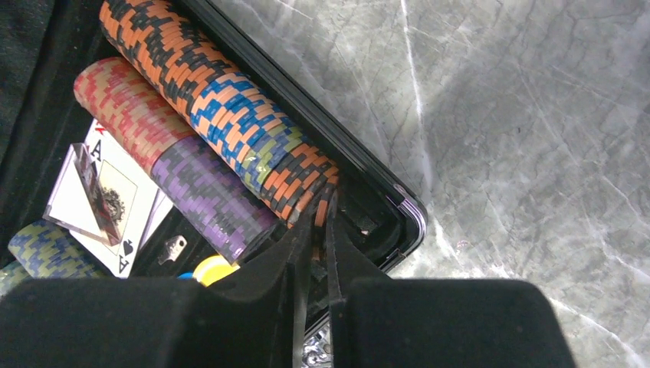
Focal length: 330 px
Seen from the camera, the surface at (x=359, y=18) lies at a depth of 17.2 cm.
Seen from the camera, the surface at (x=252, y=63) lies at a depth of 15.7 cm.
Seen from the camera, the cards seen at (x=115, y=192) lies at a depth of 21.8 cm.
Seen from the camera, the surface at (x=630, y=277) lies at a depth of 15.3 cm.
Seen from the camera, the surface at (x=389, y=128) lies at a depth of 17.7 cm.
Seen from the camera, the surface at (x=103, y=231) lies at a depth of 22.3 cm.
